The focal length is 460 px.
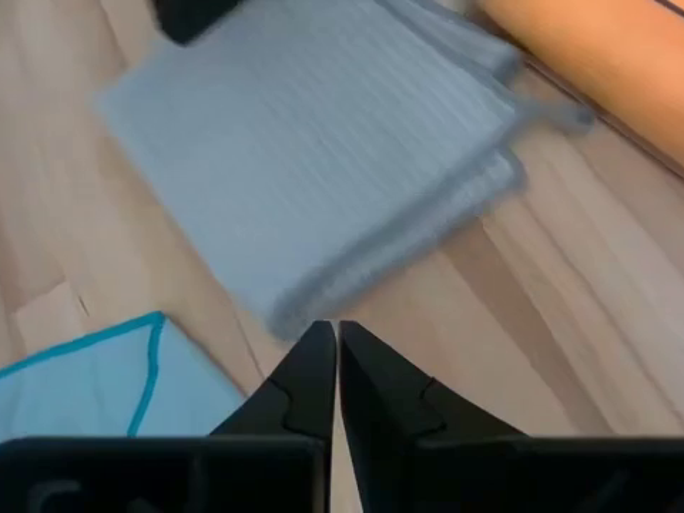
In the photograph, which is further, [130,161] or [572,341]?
[130,161]

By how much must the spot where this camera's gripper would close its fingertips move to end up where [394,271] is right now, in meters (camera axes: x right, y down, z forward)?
(0.028, -0.011, 0.140)

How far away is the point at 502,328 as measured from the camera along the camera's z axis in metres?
0.238

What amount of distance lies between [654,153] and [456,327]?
0.131m

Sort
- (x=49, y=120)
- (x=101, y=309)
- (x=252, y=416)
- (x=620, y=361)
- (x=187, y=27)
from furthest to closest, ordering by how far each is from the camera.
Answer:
(x=49, y=120) → (x=101, y=309) → (x=620, y=361) → (x=187, y=27) → (x=252, y=416)

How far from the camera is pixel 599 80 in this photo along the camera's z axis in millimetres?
239

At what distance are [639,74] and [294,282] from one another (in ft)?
0.634

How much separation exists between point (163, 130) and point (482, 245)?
0.671 ft

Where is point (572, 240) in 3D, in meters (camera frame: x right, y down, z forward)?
(0.114, -0.008, 0.243)

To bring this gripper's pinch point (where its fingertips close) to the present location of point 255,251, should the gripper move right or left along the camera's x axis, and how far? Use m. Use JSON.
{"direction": "left", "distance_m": 0.049}

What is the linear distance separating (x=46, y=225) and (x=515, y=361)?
0.289m

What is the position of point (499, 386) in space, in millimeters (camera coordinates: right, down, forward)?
(76, 63, 232)

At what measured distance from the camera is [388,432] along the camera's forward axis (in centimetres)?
7.0

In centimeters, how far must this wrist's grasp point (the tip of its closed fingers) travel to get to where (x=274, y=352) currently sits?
14.7

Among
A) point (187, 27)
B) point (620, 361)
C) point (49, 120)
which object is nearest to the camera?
point (187, 27)

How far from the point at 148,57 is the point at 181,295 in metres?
0.165

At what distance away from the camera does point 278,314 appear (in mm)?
252

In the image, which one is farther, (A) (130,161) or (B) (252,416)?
(A) (130,161)

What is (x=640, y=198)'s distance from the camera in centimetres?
24.3

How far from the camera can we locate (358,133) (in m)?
0.268

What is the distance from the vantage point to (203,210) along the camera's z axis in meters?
0.270

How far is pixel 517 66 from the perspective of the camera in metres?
0.265

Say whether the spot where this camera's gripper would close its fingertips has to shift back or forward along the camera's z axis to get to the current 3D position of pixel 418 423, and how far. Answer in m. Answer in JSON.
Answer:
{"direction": "back", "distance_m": 0.047}

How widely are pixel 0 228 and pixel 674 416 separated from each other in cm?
39.3

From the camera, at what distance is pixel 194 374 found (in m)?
0.249

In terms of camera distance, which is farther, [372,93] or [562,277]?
[372,93]

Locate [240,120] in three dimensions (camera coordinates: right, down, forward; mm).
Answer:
(-63, -84, 280)
